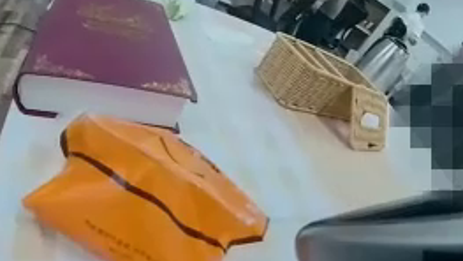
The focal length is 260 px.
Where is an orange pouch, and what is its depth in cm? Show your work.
Pixel: (136, 196)
Edges: (64, 152), (226, 249)
Span in the image = √((226 - 64)² + (249 - 152)²) = 189 px
Physical span ≈ 11.6 cm
Depth = focal length · physical span / span in the image = 260 · 11.6 / 189 = 16.0 cm
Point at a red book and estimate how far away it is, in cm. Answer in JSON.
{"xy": [104, 52], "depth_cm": 26.5}
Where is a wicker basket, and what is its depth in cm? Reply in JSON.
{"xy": [308, 80], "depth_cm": 43.6}
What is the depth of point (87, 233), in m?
0.16
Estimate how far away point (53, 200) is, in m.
0.16
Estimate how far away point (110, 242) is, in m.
0.16
